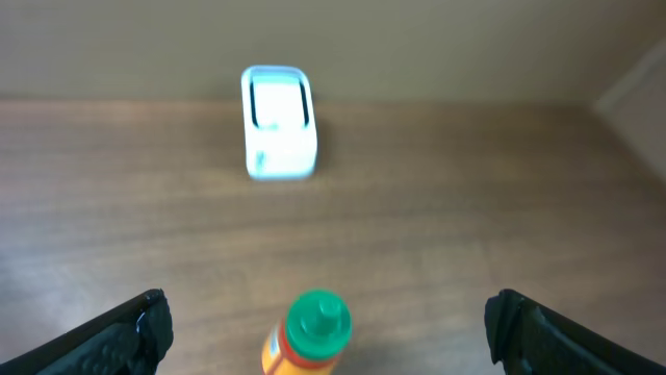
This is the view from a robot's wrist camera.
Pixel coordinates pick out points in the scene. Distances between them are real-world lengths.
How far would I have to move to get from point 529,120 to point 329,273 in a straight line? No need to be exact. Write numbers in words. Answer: fifty-five centimetres
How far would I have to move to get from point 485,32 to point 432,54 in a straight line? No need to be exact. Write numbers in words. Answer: nine centimetres
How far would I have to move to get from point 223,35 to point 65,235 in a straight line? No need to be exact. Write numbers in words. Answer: thirty centimetres
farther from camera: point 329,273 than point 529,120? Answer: no
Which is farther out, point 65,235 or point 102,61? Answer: point 102,61
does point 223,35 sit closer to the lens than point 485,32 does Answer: yes
